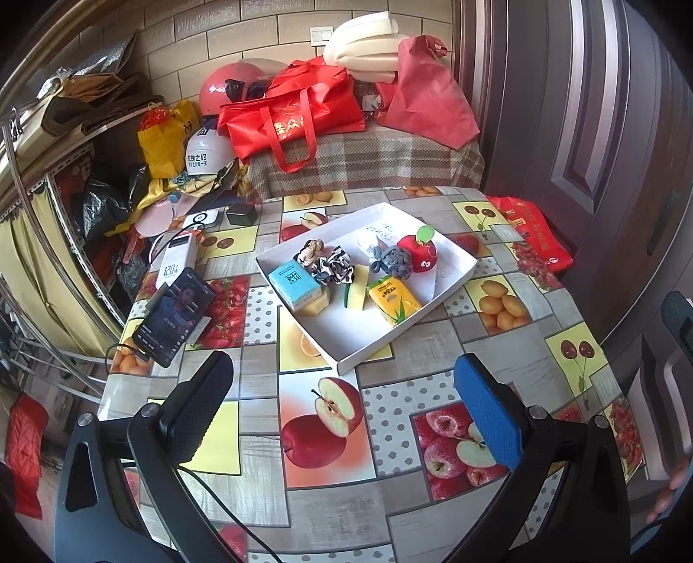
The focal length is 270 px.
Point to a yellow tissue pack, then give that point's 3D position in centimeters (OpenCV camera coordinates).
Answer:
(392, 298), at (7.1, 2.2, 37.7)

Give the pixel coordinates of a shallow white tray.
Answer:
(359,351)

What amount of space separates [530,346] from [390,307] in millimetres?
248

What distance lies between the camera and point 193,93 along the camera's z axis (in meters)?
0.74

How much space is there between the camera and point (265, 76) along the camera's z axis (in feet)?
2.14

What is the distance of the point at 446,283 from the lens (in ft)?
1.45

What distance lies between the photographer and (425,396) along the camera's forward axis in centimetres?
31.4

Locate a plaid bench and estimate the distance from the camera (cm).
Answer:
(368,160), 73.0 cm

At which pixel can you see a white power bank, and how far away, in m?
[175, 262], 0.454 m

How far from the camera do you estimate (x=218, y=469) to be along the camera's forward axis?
0.24 metres

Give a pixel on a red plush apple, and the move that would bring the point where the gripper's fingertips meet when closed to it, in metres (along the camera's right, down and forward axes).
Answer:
[418,253], offset (0.119, -0.081, 0.276)

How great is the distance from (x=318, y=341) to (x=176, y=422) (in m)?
0.32

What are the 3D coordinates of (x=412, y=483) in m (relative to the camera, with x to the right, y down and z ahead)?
(0.081, 0.231, 0.236)

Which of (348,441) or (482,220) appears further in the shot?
(482,220)

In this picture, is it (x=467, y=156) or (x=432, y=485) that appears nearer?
(x=432, y=485)

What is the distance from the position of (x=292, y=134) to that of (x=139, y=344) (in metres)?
0.62

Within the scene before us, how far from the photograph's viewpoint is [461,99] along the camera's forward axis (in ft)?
1.92

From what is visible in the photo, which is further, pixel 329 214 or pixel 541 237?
pixel 541 237

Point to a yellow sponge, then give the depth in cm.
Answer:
[318, 303], 39.3 cm

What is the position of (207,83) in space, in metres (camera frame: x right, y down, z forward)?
(-0.436, -0.646, 0.596)

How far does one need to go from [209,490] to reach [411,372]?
0.31 meters

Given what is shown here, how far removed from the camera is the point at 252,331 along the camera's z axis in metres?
0.39

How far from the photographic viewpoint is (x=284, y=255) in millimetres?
488
